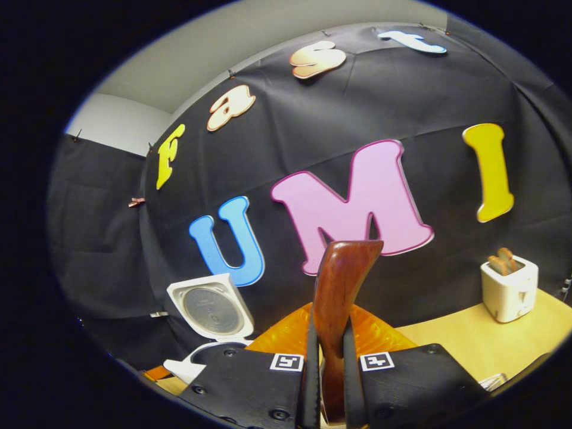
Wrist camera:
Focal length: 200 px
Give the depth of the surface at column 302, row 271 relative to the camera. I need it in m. The depth is 0.517 m.
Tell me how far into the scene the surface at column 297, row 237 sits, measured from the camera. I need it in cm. Around 50.5 cm.
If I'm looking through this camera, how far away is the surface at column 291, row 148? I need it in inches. Around 19.7 in.
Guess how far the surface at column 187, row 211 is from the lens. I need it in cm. Roughly 68.3 cm from the viewpoint.
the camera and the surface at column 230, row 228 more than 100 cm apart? No
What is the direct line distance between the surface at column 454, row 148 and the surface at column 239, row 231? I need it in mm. It's about 657 mm.
